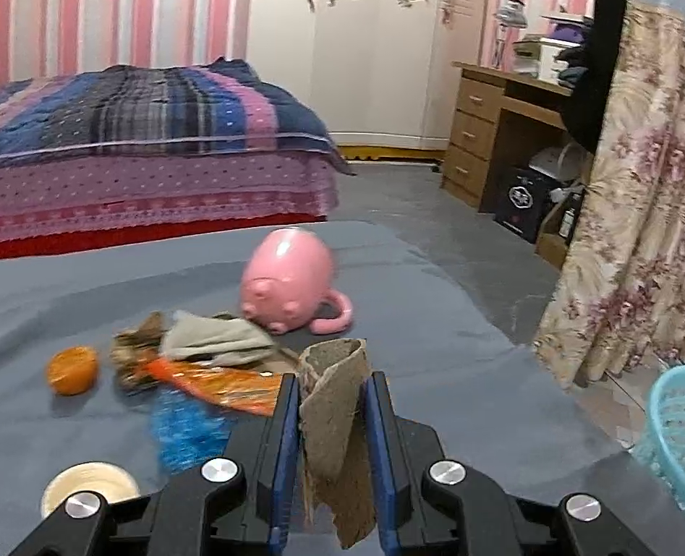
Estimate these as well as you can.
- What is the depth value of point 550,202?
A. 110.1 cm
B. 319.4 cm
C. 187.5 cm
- C.
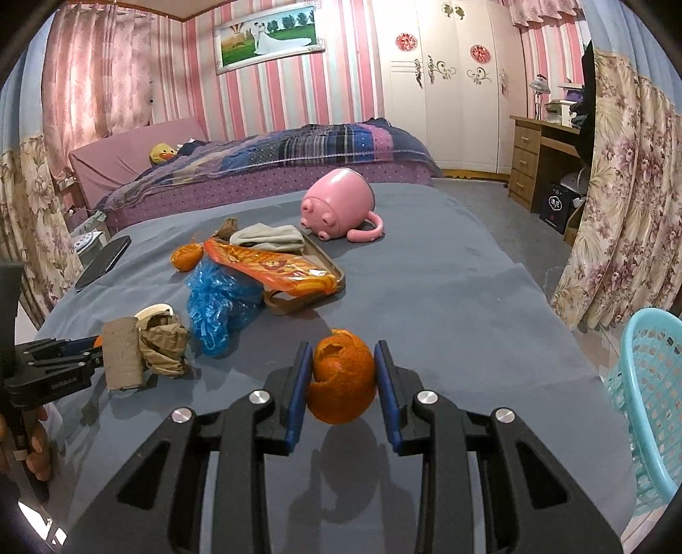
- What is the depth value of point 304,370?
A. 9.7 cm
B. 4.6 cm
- A.
